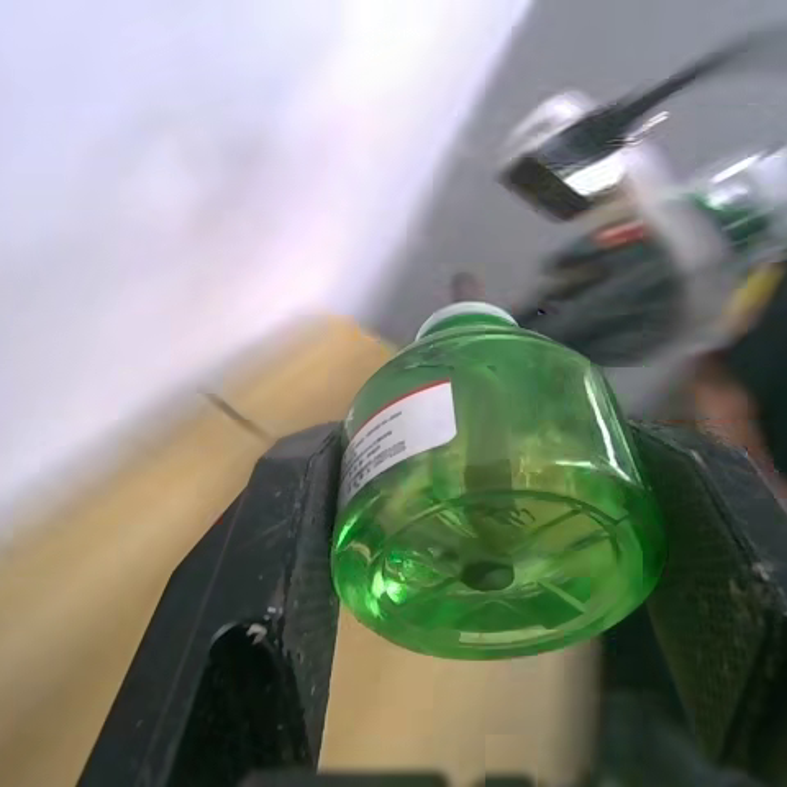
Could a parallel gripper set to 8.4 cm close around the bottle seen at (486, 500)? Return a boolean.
true
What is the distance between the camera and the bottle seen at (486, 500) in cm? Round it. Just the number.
7
